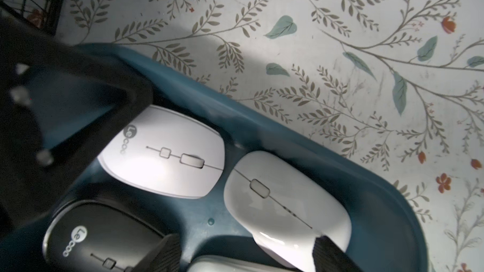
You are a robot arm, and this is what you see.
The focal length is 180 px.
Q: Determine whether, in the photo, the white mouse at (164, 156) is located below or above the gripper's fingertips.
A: Above.
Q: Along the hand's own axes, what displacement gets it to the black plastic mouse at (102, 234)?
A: Left: 0.108 m / down: 0.027 m / forward: 0.026 m.
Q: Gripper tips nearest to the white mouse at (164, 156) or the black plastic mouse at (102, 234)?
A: The white mouse.
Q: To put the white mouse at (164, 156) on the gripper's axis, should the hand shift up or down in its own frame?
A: Up.
